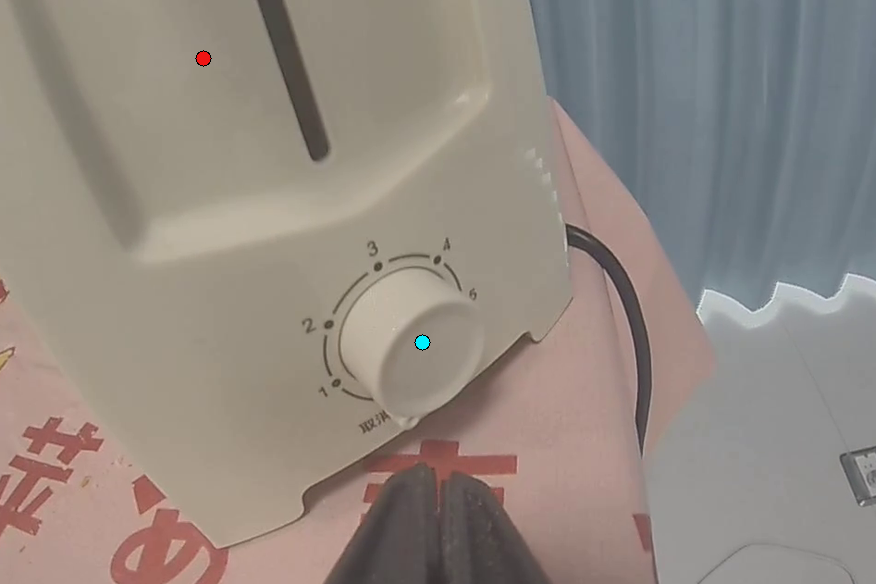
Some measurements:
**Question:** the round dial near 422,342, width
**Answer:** 2.6 cm

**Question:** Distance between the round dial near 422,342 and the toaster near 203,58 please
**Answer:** 6.3 cm

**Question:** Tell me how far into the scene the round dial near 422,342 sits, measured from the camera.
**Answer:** 9.1 cm

